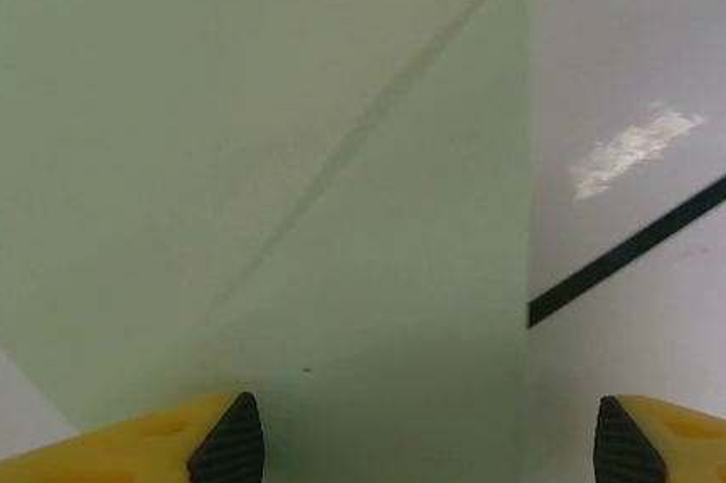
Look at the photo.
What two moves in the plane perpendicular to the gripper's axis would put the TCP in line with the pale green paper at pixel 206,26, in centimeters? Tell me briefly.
Shift 4.1 cm to the left and 4.3 cm up.
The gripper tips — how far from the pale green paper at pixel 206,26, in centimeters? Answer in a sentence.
Measured at the fingertips, my distance to the pale green paper at pixel 206,26 is 8.2 cm.
